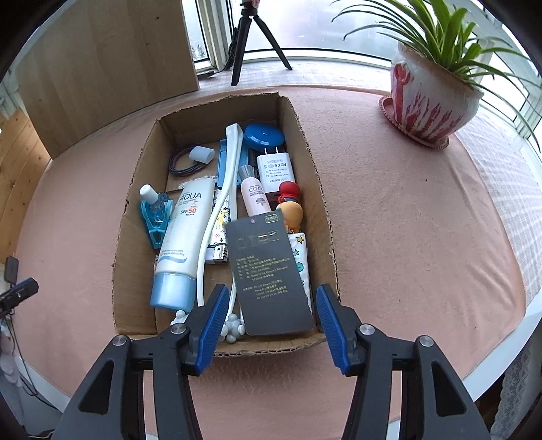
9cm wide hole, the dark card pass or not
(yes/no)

Yes

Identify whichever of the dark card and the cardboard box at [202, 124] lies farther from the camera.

The cardboard box

